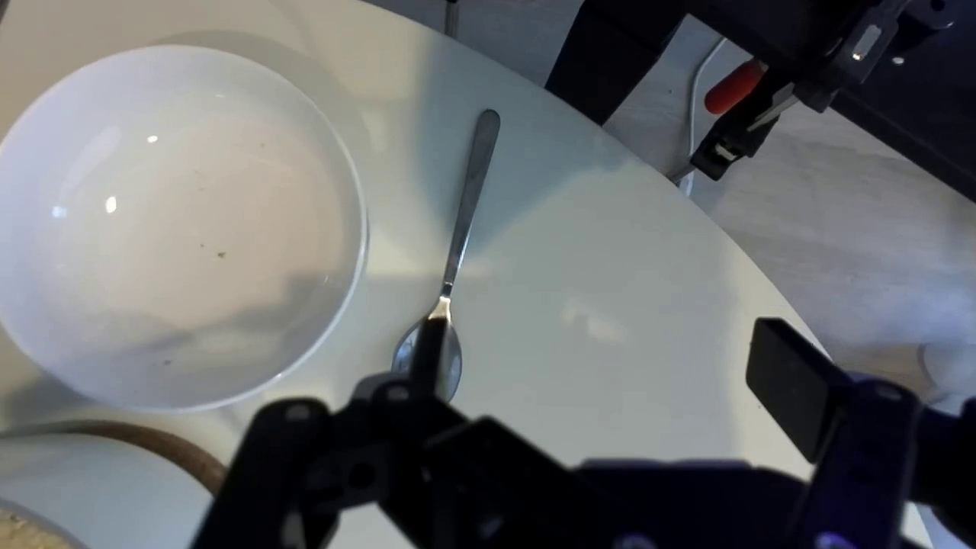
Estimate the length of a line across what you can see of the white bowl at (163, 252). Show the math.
Actual span: about 17.8 cm
Opposite edges: (182, 411), (183, 46)
Span in the image = sqrt((183 - 182)^2 + (411 - 46)^2) = 365 px
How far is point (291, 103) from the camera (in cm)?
28.8
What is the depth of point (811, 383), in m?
0.13
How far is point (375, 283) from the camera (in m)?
0.33
